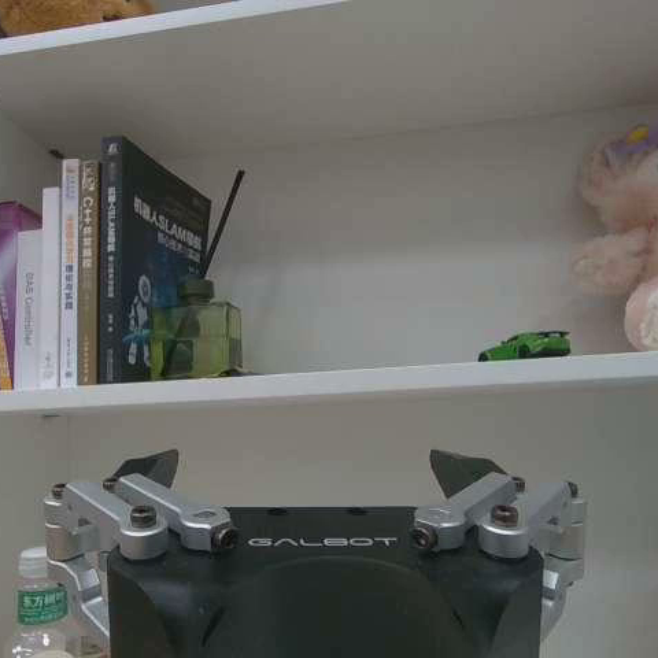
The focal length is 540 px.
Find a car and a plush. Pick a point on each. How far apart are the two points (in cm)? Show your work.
Car: pixel (525, 346), depth ≈ 42.5 cm
Plush: pixel (654, 232), depth ≈ 53.8 cm
Gap in the image plane ≈ 21.6 cm
Depth gap = 53.8 − 42.5 = 11.3 cm
Distance = √(gap in the image plane² + depth gap²) = √(21.6² + 11.3²) = 24.4 cm
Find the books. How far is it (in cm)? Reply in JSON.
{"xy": [89, 273], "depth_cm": 53.0}
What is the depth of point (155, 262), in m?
0.592
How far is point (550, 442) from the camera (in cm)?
60.8
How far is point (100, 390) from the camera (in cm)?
45.3
